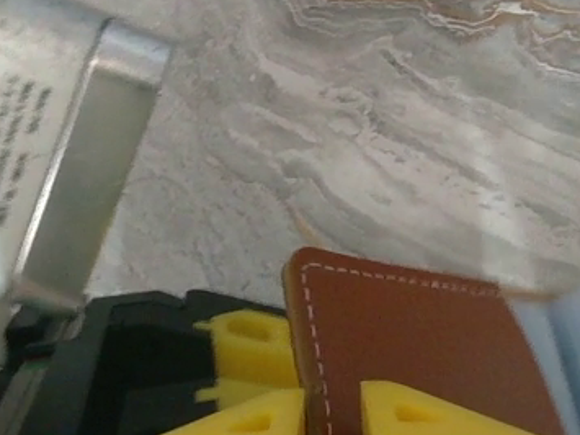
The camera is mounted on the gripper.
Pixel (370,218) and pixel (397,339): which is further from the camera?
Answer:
Pixel (370,218), by depth.
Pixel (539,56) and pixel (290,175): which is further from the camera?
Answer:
Pixel (290,175), by depth.
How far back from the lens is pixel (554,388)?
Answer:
The depth is 149 millimetres.
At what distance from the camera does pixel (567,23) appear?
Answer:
About 165 millimetres from the camera.
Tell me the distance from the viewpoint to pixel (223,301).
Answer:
153 millimetres.
